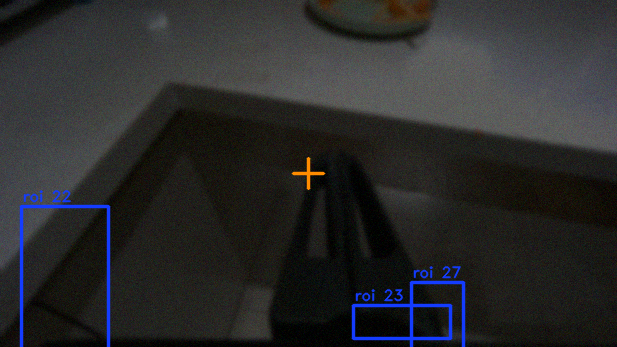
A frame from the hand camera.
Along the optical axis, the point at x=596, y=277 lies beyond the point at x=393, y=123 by 81.9 cm.
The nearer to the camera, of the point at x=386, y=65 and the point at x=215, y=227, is the point at x=386, y=65.
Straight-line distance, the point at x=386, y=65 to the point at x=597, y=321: 124.7 cm.
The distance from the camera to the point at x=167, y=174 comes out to 40.8 cm.
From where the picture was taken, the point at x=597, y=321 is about 103.6 cm away.
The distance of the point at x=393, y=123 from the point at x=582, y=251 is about 136.1 cm.
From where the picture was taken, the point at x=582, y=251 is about 120.6 cm away.
